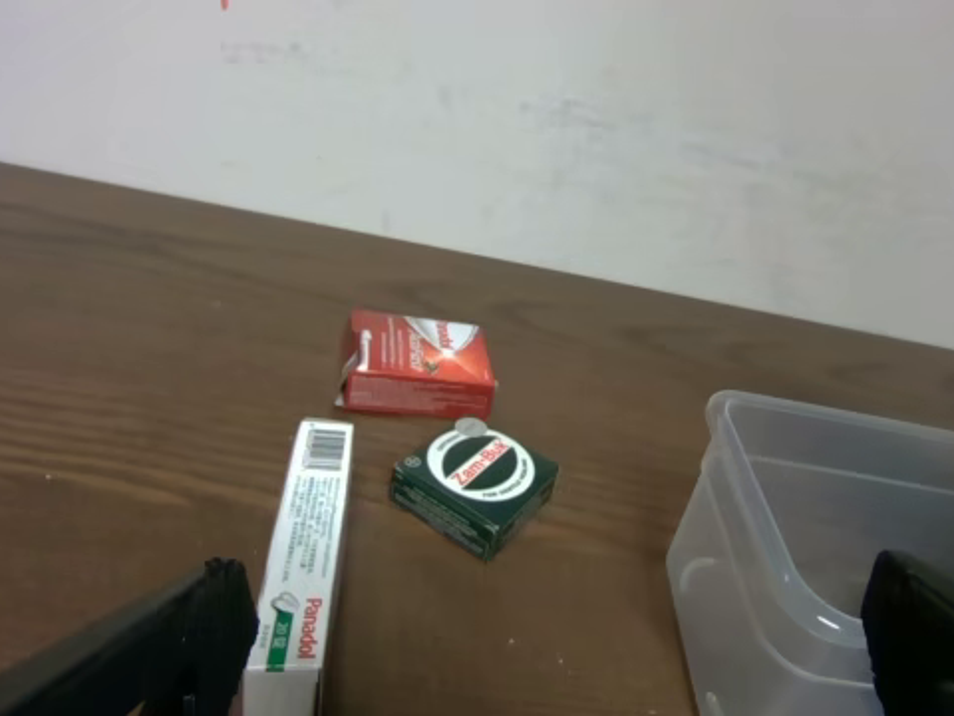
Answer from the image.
- What gripper opening do I need for the dark green box at pixel (474, 484)? Roughly is fine.
- 6 cm
